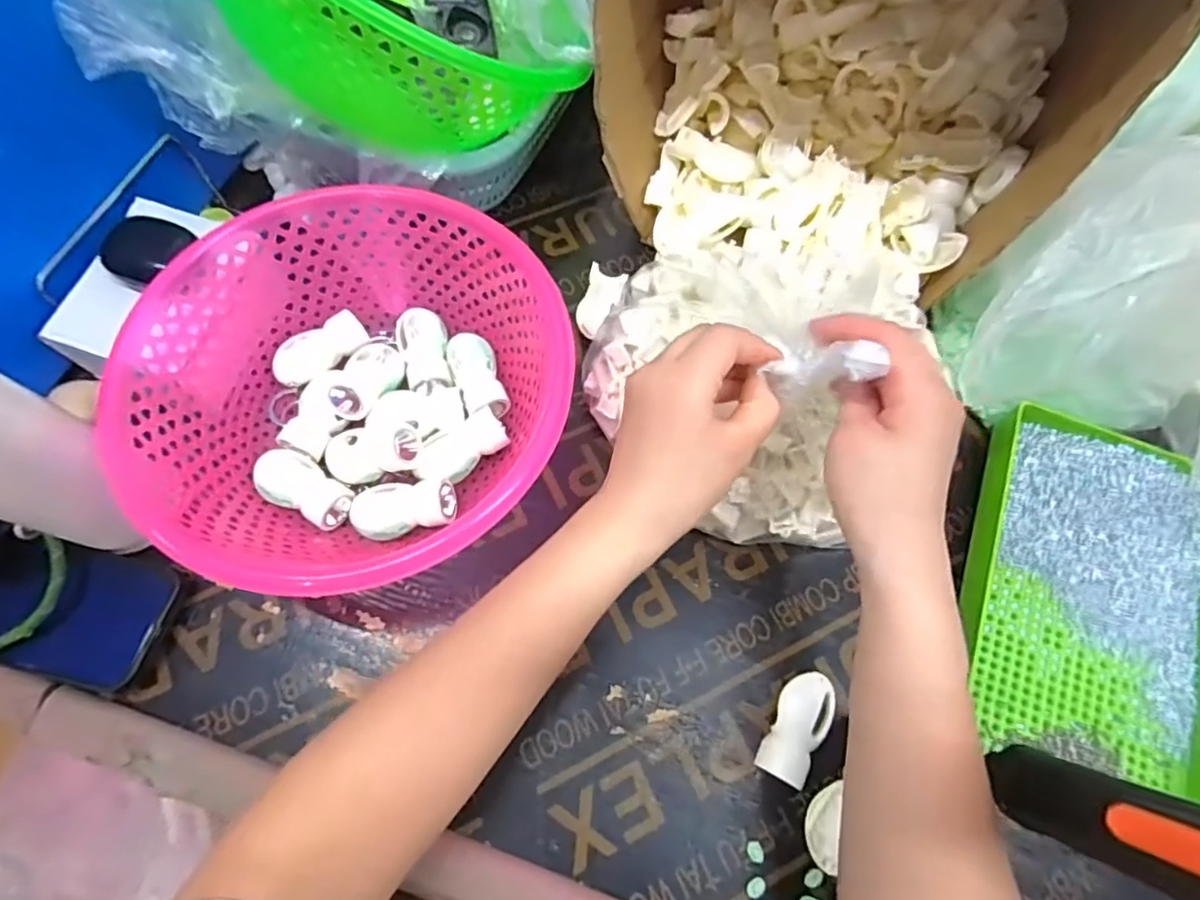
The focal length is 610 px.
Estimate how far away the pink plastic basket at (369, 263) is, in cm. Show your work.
Endpoints: (101, 383), (575, 383)
Real size: about 30.4 cm
Apparent size = 575 - 101 = 474 px
Depth = focal length * real size / apparent size = 610 * 30.4 / 474 = 39.1 cm
